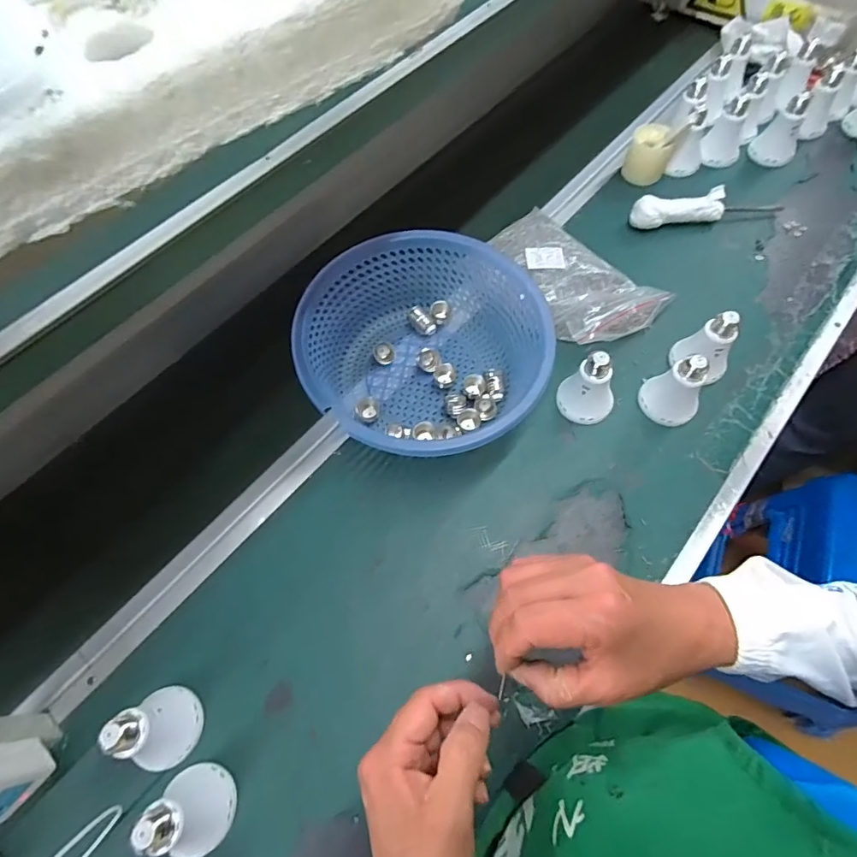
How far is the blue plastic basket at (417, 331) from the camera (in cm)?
56.6
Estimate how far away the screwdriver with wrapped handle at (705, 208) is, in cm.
70.6
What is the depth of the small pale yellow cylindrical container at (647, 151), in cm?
74.9
